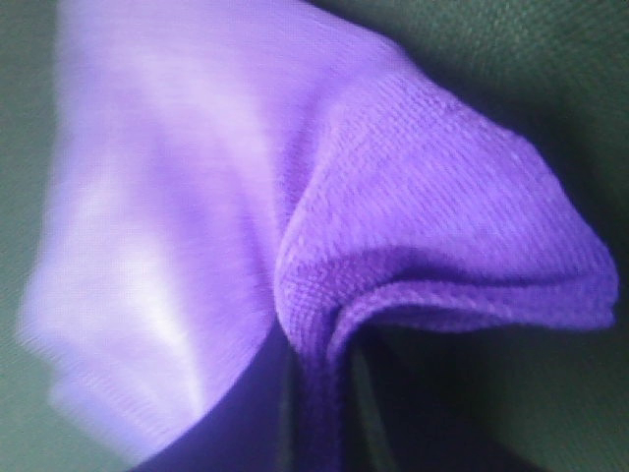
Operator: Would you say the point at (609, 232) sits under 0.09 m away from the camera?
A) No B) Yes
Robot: A
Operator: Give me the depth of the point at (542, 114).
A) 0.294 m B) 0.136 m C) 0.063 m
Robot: B
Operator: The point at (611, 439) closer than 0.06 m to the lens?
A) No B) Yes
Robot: A
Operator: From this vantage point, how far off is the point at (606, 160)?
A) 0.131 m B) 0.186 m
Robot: A
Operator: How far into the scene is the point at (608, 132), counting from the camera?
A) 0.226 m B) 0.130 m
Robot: B
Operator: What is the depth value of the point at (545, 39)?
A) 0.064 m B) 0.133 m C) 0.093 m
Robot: B
